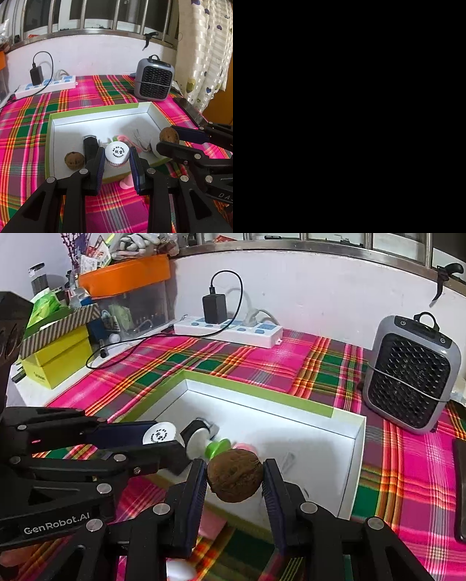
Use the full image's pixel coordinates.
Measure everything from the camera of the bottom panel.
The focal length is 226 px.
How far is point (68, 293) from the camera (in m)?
0.658
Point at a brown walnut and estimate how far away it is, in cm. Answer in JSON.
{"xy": [235, 474], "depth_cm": 10.6}
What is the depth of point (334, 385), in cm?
31.8
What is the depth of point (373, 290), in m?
0.347
